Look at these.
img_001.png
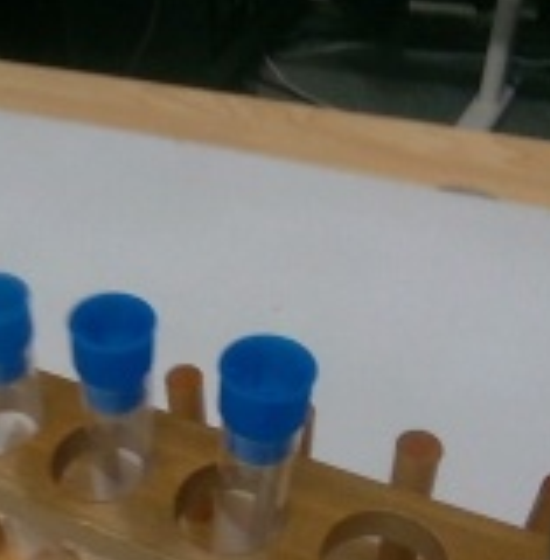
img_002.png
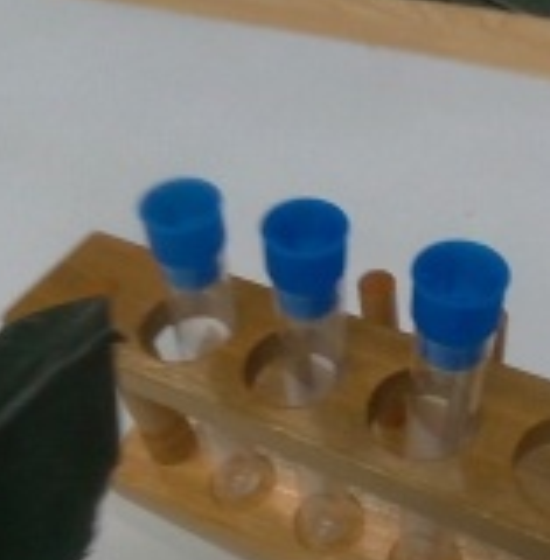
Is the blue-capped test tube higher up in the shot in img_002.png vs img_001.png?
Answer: yes
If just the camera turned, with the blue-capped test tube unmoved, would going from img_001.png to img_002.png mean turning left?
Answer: yes
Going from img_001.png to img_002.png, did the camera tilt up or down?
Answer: down
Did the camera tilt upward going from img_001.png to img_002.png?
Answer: no
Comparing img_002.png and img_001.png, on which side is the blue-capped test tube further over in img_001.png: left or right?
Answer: left
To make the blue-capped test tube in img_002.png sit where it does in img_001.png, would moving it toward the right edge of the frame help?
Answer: no
